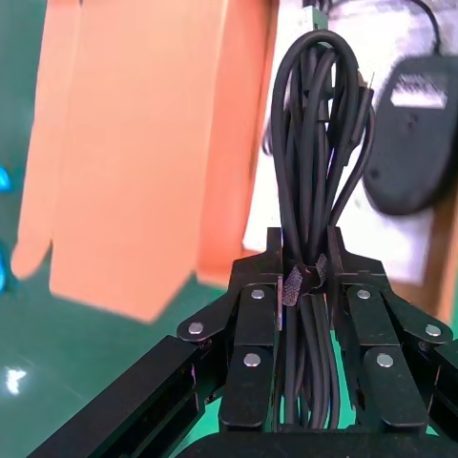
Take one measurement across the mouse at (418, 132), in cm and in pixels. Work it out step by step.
Actual size ≈ 12.3 cm
Endpoints: (403, 215), (438, 27)
Size in pixels = √((438 - 403)² + (215 - 27)²) = 191 px
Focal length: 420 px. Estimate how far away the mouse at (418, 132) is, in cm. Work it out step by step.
Depth = focal length · actual size / size in pixels = 420 · 12.3 / 191 = 27.0 cm
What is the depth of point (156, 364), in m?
0.10
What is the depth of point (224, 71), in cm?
30.3
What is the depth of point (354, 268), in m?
0.14
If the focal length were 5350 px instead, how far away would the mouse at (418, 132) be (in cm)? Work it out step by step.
Depth = focal length · actual size / size in pixels = 5350 · 12.3 / 191 = 344.5 cm
